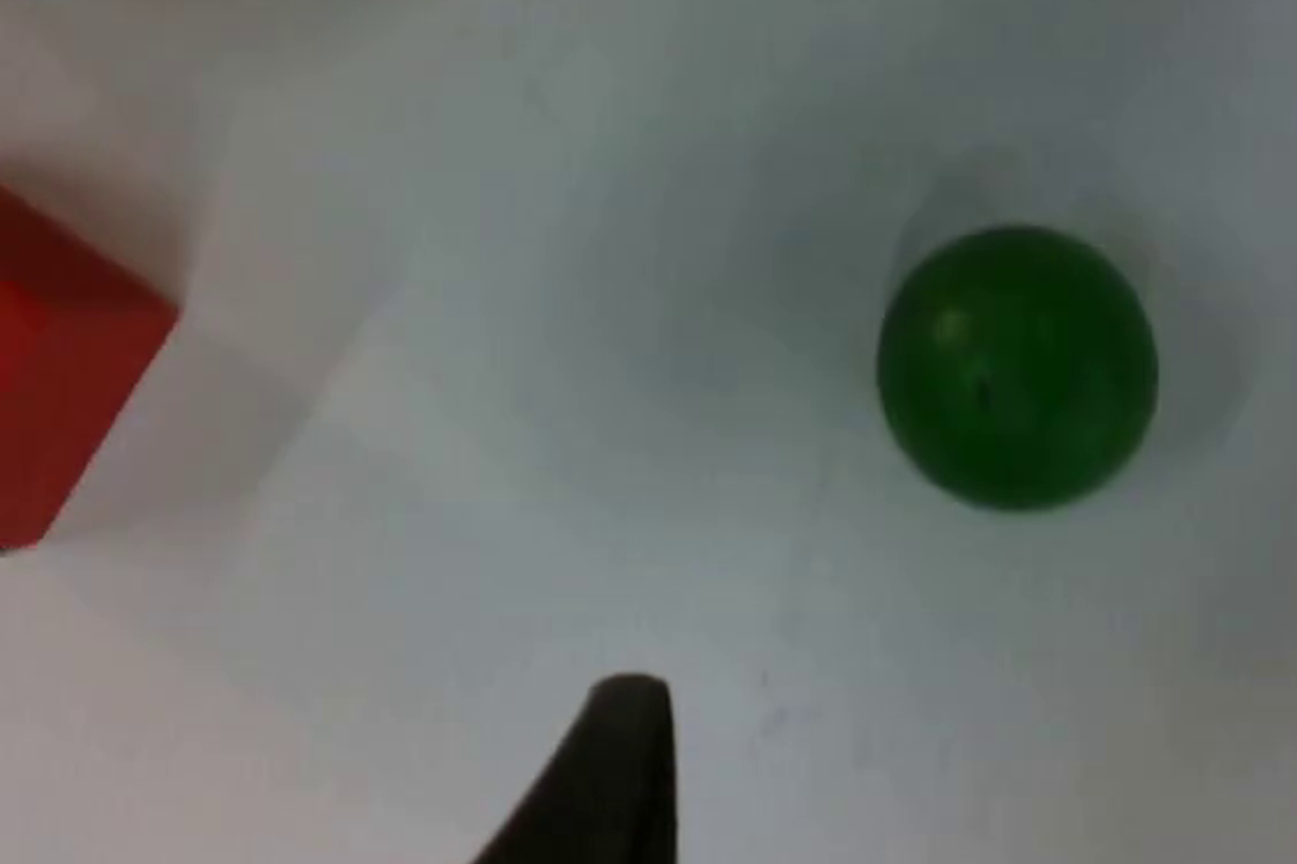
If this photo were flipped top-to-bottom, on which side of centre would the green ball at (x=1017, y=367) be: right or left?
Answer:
Right.
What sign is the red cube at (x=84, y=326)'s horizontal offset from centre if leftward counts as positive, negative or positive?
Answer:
Positive.
